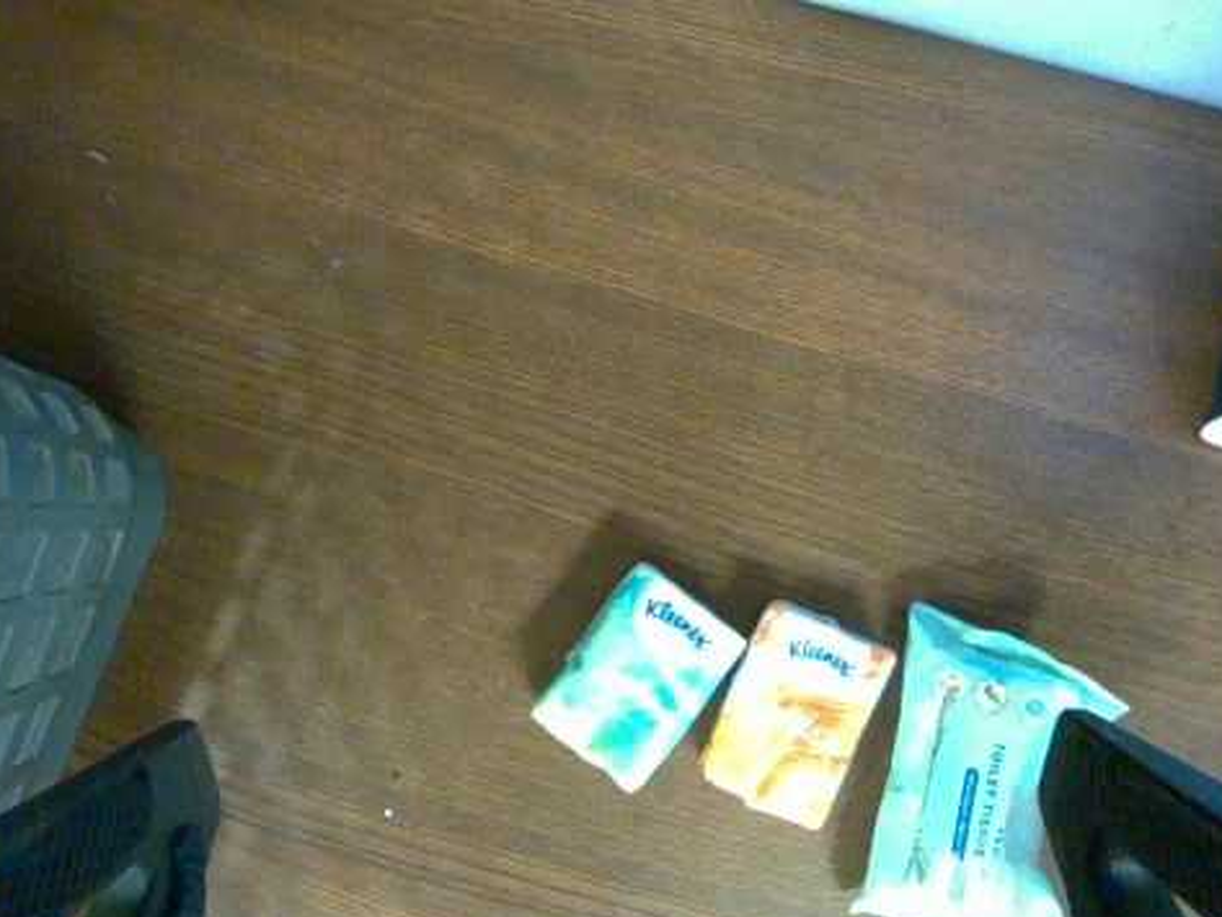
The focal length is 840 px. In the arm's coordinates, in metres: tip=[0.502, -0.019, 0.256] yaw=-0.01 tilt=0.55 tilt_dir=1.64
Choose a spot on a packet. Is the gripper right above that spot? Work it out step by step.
Packet: at (652, 657)
Where the gripper would land: (660, 610)
Error right in the picture ≈ -0.003 m
Error up in the picture ≈ -0.018 m
Picture right, in the arm's axes = (cos(yaw), sin(yaw)) = (cos(-0.01), sin(-0.01)) = (1.000, -0.010)
Picture up, in the arm's axes = (-sin(yaw), cos(yaw)) = (0.010, 1.000)
Move = error right × picture right + error up × picture up = -0.003 × (1.000, -0.010) + (-0.018) × (0.010, 1.000) = (-0.003, -0.018) m
Goal = tip + move = (0.502, -0.019) + (-0.003, -0.018) = (0.499, -0.037) m
Distance to move = √((-0.003)² + (-0.018)²) = 0.018 m
Lined up (within 0.02 m)? 0.018 < 0.02, so yes
